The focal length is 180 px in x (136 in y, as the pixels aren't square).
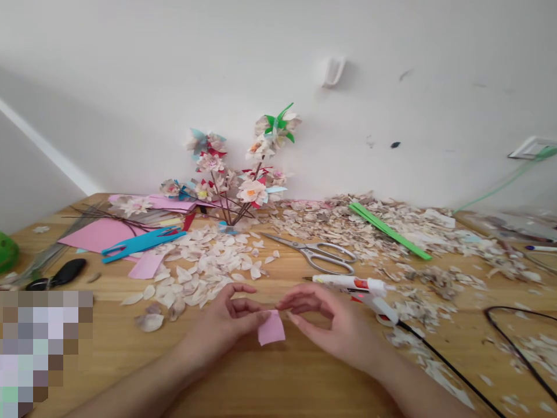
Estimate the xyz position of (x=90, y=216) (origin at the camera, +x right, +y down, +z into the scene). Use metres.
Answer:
(-0.492, 0.025, 0.424)

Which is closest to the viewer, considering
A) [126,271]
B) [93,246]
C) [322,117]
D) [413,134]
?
[126,271]

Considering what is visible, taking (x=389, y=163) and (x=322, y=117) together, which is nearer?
(x=322, y=117)

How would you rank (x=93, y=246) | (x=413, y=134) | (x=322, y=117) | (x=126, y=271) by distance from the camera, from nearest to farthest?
(x=126, y=271), (x=93, y=246), (x=322, y=117), (x=413, y=134)

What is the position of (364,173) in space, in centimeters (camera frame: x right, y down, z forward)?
(25.9, -14.5, 60.3)

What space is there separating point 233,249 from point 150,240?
173 mm

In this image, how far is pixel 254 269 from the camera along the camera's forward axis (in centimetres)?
34.9

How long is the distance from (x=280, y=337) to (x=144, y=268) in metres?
0.266

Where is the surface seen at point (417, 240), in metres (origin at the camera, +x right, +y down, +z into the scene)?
(0.347, 0.106, 0.515)

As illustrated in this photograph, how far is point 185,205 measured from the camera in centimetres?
49.6

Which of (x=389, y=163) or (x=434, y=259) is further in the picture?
(x=389, y=163)

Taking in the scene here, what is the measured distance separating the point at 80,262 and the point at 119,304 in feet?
0.475

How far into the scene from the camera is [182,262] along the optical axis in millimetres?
338

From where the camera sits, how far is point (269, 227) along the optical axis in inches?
19.11

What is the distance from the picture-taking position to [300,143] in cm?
50.1

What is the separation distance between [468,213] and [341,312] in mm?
730

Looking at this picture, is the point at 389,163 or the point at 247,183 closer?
the point at 247,183

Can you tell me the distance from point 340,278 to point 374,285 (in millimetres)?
45

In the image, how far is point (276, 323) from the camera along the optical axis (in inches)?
8.84

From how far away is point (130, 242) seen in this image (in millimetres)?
333

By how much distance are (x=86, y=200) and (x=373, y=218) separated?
0.849m

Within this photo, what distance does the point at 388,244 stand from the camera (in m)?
0.484

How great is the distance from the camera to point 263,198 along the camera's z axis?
1.331 feet
